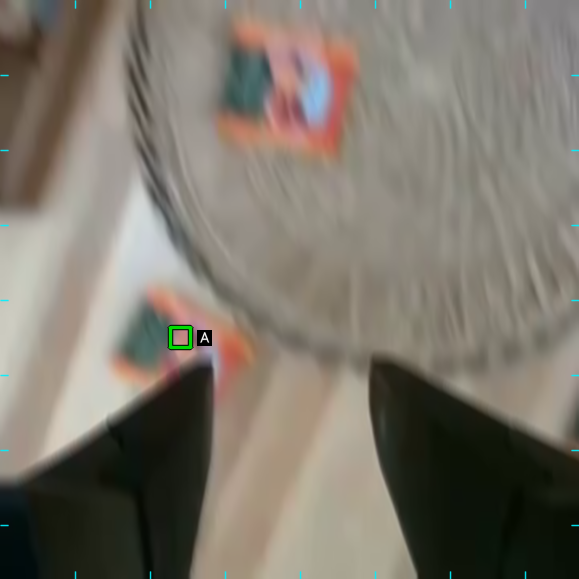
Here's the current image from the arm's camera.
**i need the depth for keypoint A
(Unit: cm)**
About 34.8 cm.

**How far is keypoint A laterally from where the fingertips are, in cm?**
Close to 5.5 cm left.

